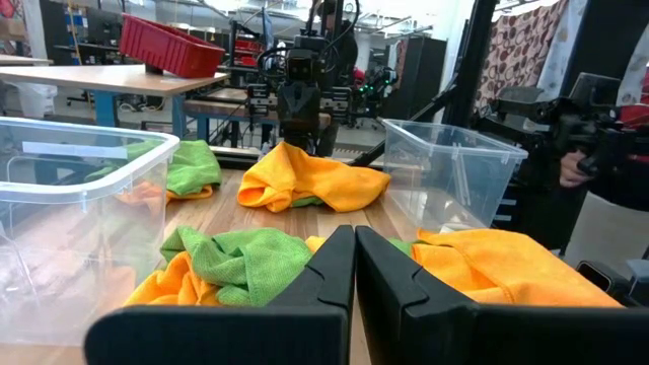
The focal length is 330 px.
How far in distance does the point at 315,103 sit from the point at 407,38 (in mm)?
4119

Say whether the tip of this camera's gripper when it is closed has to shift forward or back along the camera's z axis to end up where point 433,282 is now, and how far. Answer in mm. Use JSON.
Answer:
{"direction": "back", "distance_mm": 43}

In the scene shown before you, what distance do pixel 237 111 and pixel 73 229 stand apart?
158.8 cm

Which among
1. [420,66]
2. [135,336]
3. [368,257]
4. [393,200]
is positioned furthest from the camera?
[420,66]

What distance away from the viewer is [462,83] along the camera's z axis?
2.375 ft

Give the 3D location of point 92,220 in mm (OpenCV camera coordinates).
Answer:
(-169, 25, 235)

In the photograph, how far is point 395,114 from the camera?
14.312ft

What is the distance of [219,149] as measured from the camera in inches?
32.60

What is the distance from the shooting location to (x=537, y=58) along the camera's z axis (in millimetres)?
2559

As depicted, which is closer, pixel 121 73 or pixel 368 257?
pixel 368 257

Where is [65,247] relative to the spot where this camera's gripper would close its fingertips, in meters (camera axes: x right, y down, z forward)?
(-0.201, 0.026, 0.128)

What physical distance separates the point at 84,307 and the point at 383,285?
0.965 ft

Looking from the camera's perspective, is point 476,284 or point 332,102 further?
point 332,102

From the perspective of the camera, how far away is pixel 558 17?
92.75 inches

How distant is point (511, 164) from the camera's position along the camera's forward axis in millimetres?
512

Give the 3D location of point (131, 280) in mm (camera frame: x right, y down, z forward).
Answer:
(-195, 94, 325)

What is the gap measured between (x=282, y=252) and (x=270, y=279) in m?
0.036

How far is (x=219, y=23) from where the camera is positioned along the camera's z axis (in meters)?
4.190

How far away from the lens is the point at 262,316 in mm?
35

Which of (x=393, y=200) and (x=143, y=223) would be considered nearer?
(x=143, y=223)

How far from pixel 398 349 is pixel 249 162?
0.722 m

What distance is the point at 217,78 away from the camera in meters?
2.371

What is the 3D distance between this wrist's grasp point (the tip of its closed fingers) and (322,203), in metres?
0.511

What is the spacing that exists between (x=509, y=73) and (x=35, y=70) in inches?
134.06

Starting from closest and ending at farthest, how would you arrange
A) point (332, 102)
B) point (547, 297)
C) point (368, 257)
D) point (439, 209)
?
point (368, 257)
point (547, 297)
point (439, 209)
point (332, 102)

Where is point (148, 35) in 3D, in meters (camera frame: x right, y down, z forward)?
(-1.025, -0.862, 1.870)

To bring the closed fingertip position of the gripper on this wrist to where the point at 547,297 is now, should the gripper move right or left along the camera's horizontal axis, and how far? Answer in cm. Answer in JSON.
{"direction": "right", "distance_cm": 20.5}
